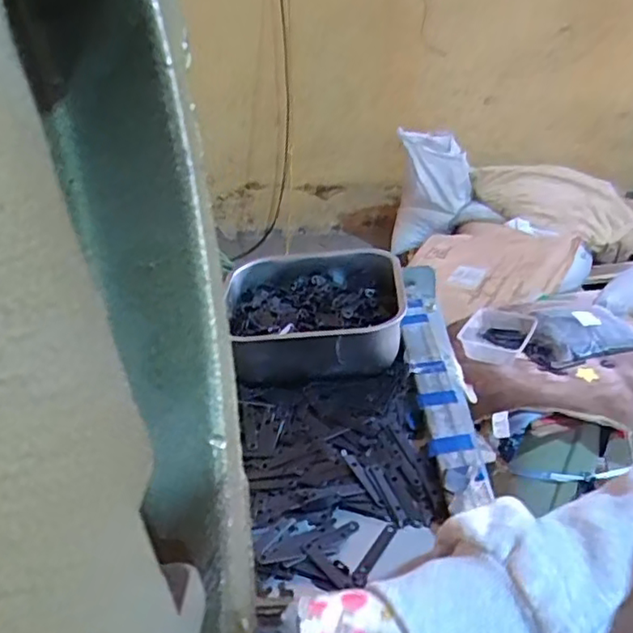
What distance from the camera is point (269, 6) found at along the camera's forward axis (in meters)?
2.489

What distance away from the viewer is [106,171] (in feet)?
0.486

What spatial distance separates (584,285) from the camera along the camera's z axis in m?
2.131

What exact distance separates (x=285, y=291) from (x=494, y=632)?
44.3 cm

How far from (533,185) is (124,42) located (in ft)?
7.514

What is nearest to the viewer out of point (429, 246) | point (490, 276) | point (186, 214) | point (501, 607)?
point (186, 214)

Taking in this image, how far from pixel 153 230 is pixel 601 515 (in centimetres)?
27.4

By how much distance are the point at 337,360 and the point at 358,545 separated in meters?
0.178

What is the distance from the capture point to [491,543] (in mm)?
293

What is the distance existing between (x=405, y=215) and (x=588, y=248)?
0.796 m

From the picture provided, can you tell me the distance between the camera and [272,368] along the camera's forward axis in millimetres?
569

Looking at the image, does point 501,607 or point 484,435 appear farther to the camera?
point 484,435

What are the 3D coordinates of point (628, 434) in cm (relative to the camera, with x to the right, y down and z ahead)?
(49.1, 18.5, 99.6)

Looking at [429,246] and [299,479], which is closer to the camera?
[299,479]

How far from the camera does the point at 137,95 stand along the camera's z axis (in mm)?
142

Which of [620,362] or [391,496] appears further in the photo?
[620,362]

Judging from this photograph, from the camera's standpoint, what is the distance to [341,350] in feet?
1.795

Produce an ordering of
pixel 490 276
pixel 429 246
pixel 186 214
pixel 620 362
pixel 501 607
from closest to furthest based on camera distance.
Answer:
pixel 186 214, pixel 501 607, pixel 620 362, pixel 490 276, pixel 429 246

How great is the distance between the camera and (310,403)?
545mm

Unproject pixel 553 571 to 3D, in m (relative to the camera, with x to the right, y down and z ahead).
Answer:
(0.103, 0.111, 0.275)

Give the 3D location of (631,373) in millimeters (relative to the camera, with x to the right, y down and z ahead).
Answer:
(500, 90, 1004)

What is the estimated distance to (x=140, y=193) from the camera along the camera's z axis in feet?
0.490

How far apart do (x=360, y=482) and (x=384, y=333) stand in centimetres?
13.5
